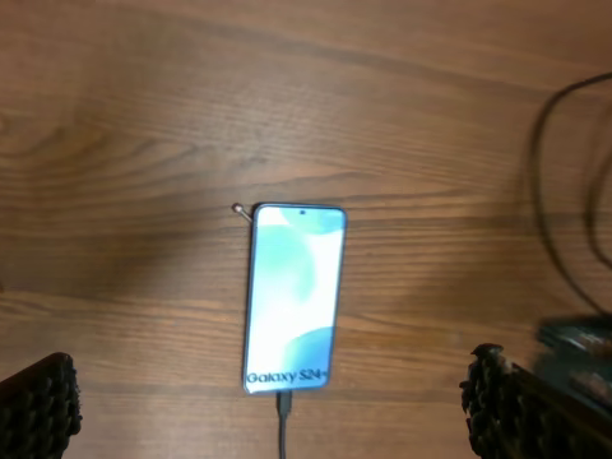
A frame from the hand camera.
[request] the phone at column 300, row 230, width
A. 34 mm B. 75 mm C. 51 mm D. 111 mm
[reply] B
